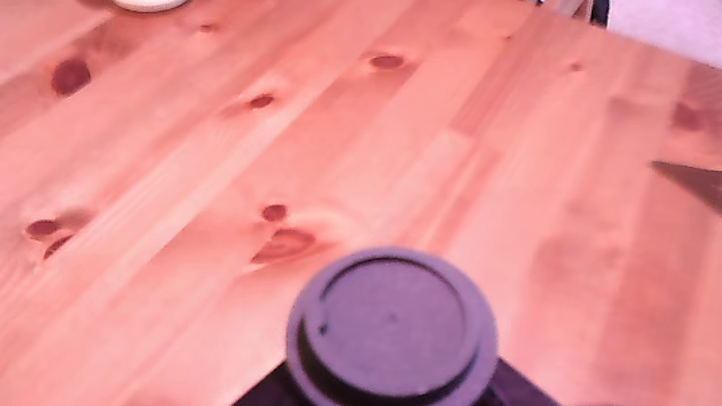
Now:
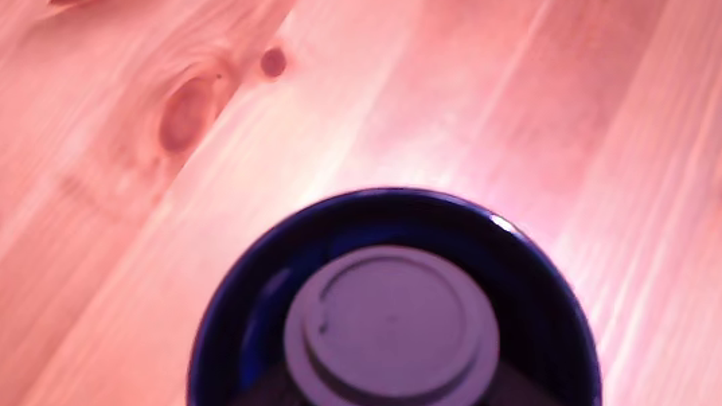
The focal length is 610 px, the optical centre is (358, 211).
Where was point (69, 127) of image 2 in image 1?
[267, 356]
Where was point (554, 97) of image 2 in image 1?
[635, 352]
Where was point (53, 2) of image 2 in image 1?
[252, 261]
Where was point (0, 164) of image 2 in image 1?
[213, 384]
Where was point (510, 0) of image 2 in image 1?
[588, 279]
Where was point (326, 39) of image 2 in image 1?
hidden
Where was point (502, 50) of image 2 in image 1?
[589, 314]
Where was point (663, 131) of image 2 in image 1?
[720, 382]
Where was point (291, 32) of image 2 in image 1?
hidden
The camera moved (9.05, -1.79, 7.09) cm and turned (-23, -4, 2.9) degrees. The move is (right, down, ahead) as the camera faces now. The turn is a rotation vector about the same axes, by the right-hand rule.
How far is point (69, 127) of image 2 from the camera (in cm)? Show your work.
In image 1: (267, 356)
Lens distortion: small
Corrected for the turn = (267, 356) rotated by (23, 4, -2.9) degrees = (313, 111)
Shift in x = 313 - 69 = 244 px
Pixels from centre = 313 - 358 = -45 px
Depth = (focal length × move right - pixels from centre × move ahead) / shift = (610 × 9.05 - (-45) × 7.09) / 244 = (5520.5 - (-319.05)) / 244 = 5839.55 / 244 = 23.9 cm
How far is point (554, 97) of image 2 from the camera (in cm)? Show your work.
In image 1: (635, 352)
Lens distortion: small
Corrected for the turn = (635, 352) rotated by (23, 4, -2.9) degrees = (687, 88)
Shift in x = 687 - 554 = 133 px
Pixels from centre = 687 - 358 = 329 px
Depth = (focal length × move right - pixels from centre × move ahead) / shift = (610 × 9.05 - 329 × 7.09) / 133 = (5520.5 - 2332.61) / 133 = 3187.89 / 133 = 24.0 cm
